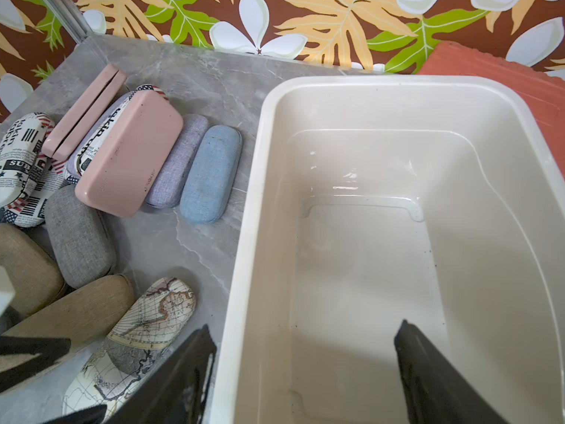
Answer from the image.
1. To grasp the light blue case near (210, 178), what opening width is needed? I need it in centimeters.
About 6.3 cm
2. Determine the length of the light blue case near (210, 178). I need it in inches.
About 6.2 in
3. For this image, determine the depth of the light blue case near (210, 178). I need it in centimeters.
About 37.0 cm
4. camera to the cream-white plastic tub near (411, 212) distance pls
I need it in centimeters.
About 35.6 cm
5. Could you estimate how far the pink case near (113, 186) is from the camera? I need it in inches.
About 12.6 in
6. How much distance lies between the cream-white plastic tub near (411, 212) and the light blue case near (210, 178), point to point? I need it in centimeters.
About 29.4 cm
